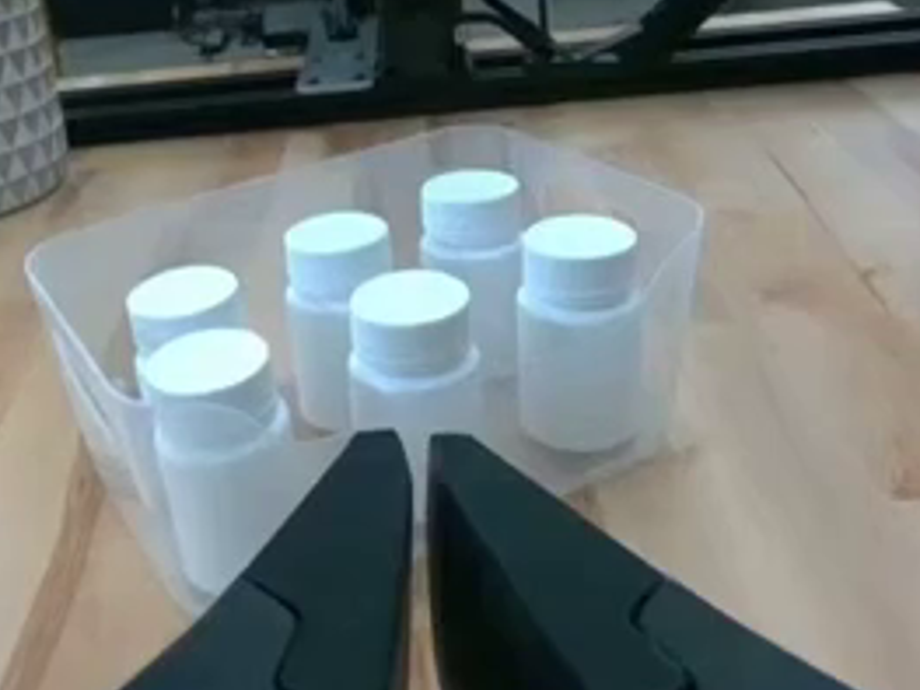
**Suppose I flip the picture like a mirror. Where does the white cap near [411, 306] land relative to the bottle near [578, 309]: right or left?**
right

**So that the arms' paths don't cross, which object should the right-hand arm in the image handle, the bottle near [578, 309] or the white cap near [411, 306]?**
the bottle

